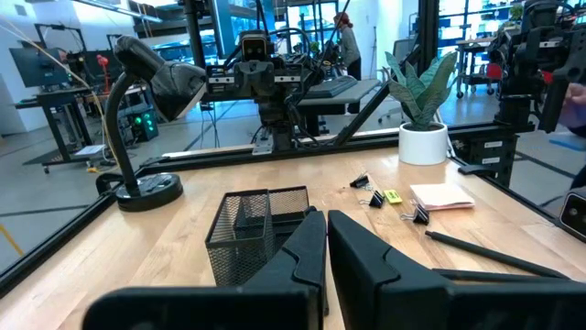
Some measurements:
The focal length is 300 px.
The distance from the camera to pixel [16, 217] is 2.64 m.
The depth of pixel [35, 165] is 4.05 m.
The depth at pixel [235, 54] is 0.60 m.
